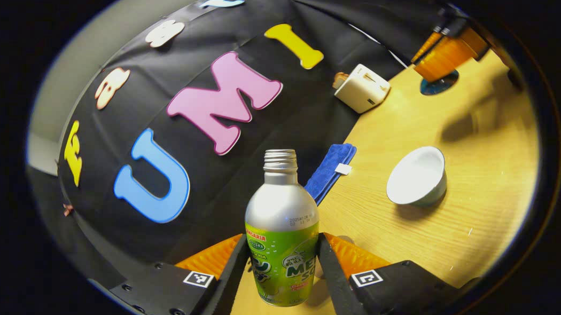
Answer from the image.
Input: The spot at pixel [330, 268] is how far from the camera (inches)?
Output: Somewhere near 3.1 in.
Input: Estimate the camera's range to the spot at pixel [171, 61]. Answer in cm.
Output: Its depth is about 49.2 cm.
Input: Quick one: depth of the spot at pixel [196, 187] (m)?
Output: Roughly 0.495 m from the viewpoint.
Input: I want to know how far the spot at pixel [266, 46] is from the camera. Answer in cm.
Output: The depth is 53.4 cm.
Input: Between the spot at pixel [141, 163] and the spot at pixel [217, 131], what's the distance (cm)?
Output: I get 32.2 cm.
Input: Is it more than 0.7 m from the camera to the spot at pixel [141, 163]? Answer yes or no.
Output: No
